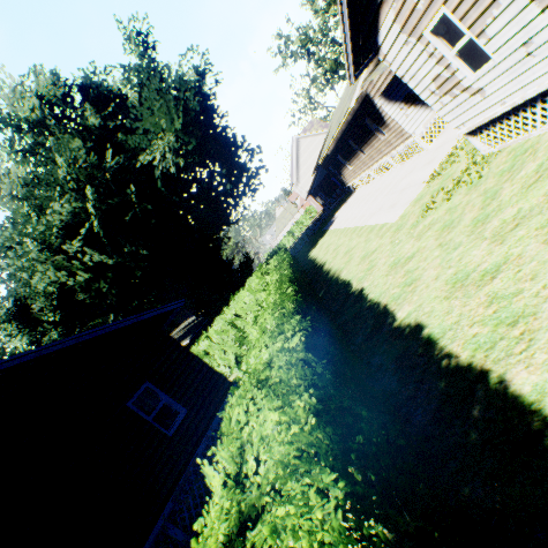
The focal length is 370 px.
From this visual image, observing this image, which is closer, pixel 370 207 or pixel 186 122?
pixel 370 207

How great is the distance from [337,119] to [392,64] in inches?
635

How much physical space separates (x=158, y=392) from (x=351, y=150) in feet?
74.3

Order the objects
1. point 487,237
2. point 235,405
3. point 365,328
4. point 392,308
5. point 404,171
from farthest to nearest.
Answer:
point 404,171
point 365,328
point 392,308
point 487,237
point 235,405

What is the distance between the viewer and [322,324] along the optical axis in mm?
8315

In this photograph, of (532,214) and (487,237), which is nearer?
(532,214)

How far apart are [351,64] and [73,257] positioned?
2322cm

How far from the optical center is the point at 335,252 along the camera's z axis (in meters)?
22.1

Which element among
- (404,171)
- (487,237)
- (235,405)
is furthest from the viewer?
(404,171)

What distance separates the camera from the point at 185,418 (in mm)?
11446

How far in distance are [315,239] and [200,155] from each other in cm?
1403

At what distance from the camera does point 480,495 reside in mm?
3529

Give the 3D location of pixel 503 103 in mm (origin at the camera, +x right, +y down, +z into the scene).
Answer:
(5295, -3915, 8430)

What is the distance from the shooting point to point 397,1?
27.3ft

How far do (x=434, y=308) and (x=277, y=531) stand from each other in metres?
6.07

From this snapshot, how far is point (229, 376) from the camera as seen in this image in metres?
23.5

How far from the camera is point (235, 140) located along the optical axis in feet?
106

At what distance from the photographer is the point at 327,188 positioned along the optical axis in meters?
50.6

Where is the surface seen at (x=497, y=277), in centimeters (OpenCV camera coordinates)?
(370, 6, 591)

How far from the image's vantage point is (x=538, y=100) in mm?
7759

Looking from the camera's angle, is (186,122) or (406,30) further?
(186,122)

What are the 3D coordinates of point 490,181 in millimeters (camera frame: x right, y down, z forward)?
(5383, -2274, 8998)

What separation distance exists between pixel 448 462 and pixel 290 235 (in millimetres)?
70185
